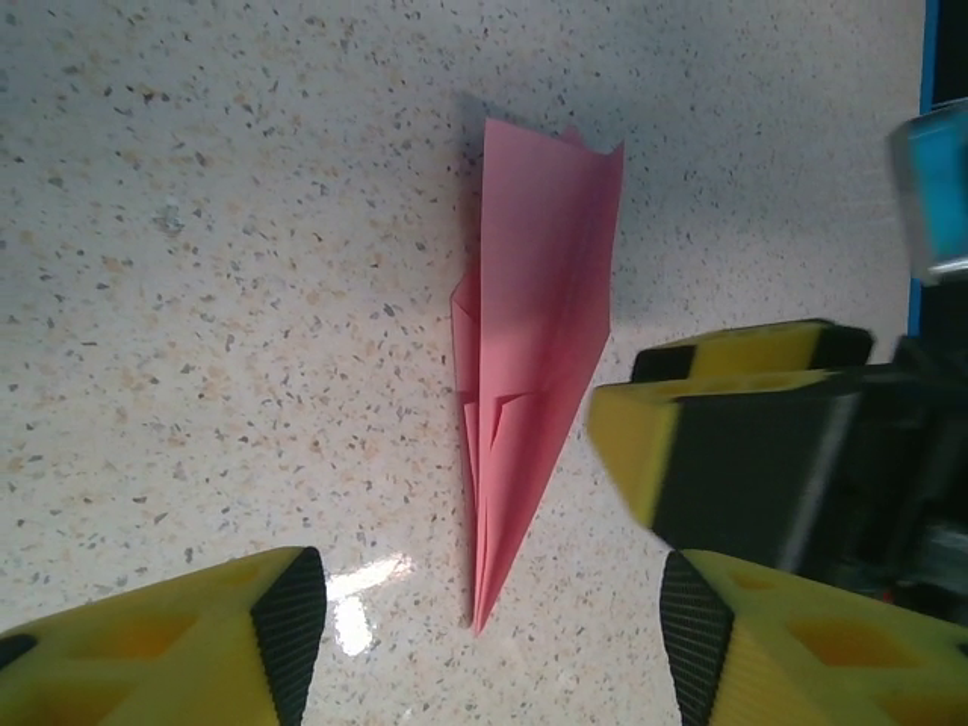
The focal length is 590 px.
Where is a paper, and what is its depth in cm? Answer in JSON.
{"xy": [530, 306], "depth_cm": 23.8}
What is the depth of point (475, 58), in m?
0.221
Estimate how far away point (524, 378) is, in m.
0.237
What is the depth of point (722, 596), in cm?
7.2
